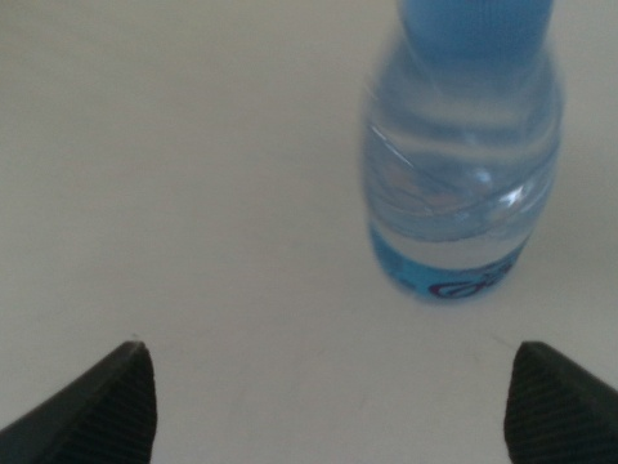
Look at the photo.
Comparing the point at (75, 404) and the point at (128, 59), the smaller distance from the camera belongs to the point at (75, 404).
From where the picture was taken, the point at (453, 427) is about 265 mm away.
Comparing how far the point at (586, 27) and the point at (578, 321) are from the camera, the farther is the point at (586, 27).
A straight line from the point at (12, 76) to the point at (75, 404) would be 351 mm long.
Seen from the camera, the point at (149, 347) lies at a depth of 297 mm.
